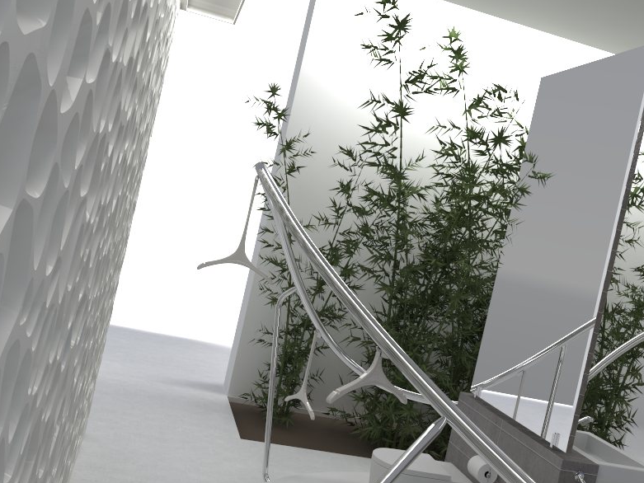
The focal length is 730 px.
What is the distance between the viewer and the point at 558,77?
167 inches

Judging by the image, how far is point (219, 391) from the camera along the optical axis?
23.9 feet

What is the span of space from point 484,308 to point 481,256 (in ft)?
2.04

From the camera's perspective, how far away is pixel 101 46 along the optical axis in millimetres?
1431

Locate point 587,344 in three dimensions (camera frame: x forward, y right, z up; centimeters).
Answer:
(343, 125, -49)

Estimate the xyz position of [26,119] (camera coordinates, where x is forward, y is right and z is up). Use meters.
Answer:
(0.91, -0.36, 0.15)

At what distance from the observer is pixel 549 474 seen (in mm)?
3437

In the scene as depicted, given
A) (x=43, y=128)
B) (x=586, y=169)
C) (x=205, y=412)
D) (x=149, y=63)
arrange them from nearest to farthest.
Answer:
(x=43, y=128), (x=149, y=63), (x=586, y=169), (x=205, y=412)

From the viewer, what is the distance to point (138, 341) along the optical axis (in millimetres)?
8806

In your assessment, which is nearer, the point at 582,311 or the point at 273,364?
the point at 582,311

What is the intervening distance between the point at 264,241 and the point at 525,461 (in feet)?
12.2

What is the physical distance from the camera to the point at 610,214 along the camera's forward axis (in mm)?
3468

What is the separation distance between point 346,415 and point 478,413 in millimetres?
2761

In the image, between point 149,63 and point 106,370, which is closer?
point 149,63

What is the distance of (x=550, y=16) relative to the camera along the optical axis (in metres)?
6.22

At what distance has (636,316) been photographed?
6901 mm

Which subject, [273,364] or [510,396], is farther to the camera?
[273,364]

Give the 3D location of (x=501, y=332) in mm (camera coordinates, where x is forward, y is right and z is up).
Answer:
(4262, 1051, -532)

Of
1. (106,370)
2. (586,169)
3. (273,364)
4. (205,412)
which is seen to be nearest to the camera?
(586,169)

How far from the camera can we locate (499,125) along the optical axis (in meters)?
7.60

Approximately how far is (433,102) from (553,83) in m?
3.19

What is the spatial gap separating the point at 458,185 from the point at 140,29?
16.5 ft

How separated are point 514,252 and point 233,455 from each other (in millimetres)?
2638
